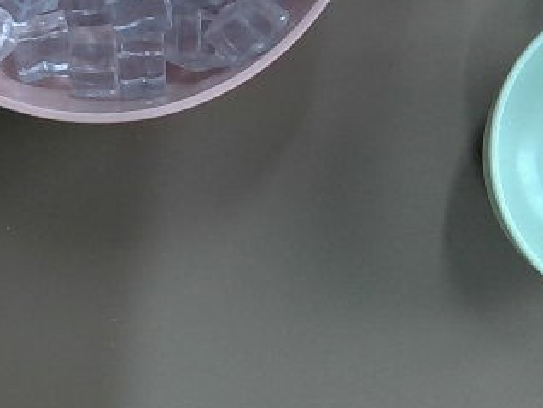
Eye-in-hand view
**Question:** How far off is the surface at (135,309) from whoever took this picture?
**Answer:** approximately 37.3cm

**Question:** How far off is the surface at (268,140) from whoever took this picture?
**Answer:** approximately 37.9cm

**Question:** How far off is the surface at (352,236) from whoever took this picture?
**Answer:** approximately 38.2cm

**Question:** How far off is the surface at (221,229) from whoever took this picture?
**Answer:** approximately 37.6cm

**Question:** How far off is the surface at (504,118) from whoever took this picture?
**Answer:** approximately 34.1cm

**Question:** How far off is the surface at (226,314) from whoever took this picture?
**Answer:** approximately 37.6cm

